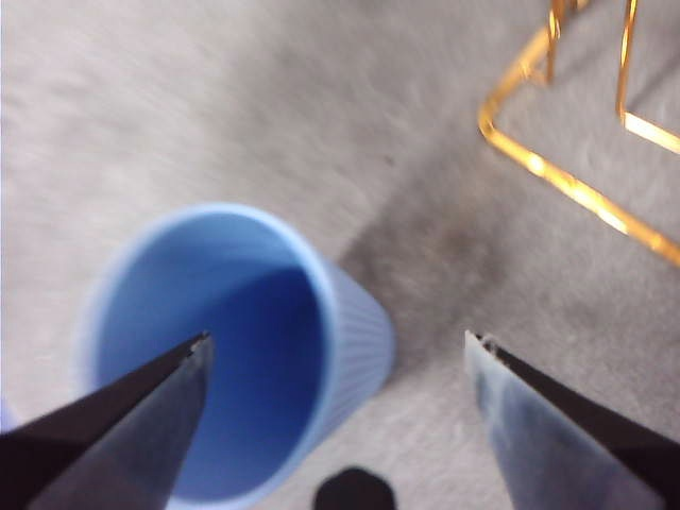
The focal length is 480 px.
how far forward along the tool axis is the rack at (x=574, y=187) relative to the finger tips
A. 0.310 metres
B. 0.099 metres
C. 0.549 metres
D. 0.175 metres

B

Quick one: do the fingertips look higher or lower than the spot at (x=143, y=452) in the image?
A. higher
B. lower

A

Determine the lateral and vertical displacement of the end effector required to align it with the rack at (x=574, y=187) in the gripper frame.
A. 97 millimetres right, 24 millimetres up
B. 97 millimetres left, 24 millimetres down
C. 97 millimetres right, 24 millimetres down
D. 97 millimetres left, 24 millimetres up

A

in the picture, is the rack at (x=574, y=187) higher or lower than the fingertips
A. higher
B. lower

A

